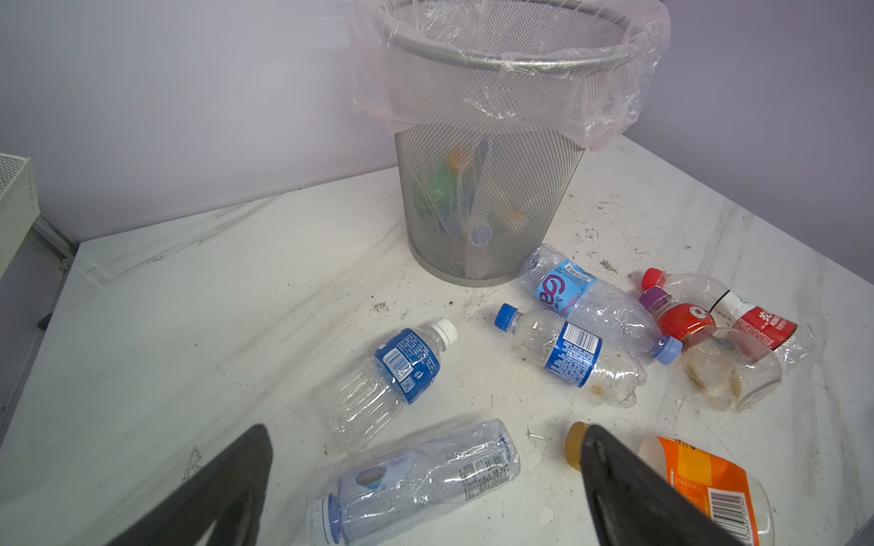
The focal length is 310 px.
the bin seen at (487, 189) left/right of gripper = right
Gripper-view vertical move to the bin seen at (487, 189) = up
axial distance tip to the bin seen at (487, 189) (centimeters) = 26.3
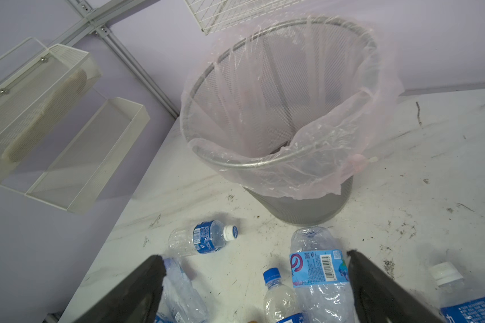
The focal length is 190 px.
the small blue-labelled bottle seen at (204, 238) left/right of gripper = left
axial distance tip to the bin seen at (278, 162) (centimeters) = 9.7
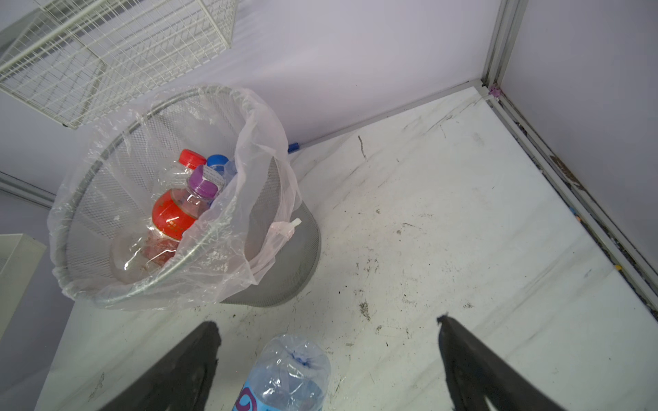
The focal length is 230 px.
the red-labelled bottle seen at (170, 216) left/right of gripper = left
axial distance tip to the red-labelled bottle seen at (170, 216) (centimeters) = 14.3
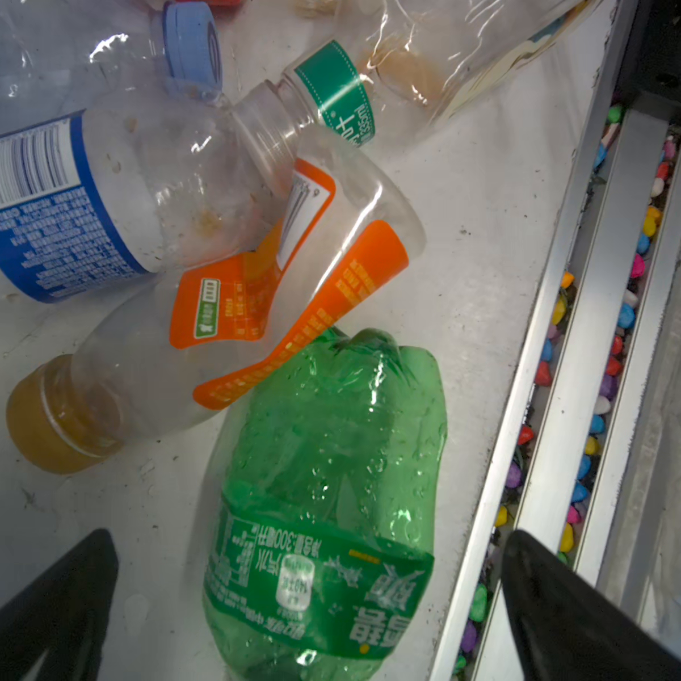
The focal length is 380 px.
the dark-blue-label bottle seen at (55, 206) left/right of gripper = left
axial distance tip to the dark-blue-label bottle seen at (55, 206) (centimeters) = 7.0
